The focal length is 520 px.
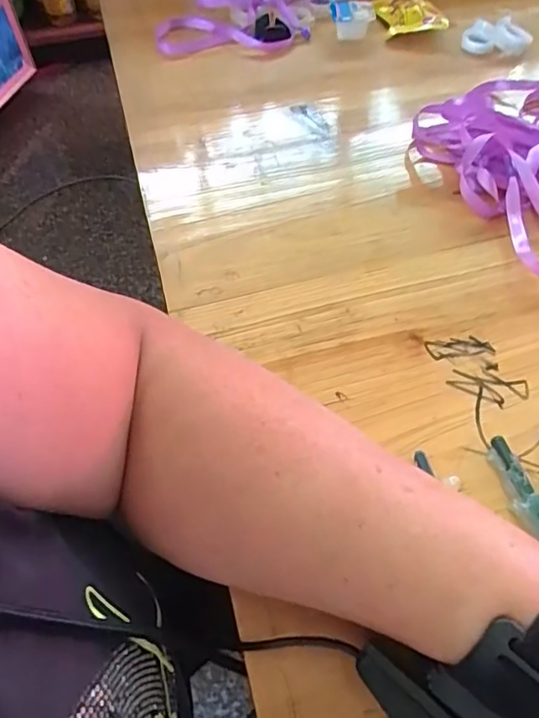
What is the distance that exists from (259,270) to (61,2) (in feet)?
7.287

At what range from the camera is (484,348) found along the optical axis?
33.9cm

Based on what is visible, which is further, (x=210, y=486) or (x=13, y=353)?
(x=210, y=486)

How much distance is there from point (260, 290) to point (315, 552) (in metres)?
0.201

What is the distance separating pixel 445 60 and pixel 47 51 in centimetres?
199.3

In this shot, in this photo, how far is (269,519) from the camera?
0.211 meters

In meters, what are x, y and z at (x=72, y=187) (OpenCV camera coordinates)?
(-0.613, -0.534, 1.564)

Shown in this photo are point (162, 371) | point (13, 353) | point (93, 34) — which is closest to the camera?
point (13, 353)

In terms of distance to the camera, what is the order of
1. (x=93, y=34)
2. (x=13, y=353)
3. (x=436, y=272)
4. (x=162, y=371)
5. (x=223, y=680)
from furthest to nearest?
(x=93, y=34), (x=223, y=680), (x=436, y=272), (x=162, y=371), (x=13, y=353)

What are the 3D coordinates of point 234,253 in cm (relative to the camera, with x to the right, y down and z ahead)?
(-2.7, -8.0, 39.0)

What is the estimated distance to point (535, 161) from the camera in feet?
1.308

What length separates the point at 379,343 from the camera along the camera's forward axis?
34.0 centimetres

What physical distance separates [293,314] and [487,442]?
0.466 feet

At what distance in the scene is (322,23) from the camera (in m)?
0.546

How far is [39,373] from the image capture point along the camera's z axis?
194mm

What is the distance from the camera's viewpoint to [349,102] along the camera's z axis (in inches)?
21.10

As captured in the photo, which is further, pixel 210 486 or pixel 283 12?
pixel 283 12

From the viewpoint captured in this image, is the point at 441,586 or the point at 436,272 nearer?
the point at 441,586

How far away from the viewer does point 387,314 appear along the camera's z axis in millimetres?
351

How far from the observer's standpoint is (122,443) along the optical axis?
0.228 m

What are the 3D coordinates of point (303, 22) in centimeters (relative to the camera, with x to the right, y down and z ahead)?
(3.7, -36.4, 54.3)

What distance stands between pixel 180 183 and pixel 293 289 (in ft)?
0.554

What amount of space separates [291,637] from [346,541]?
0.072 meters
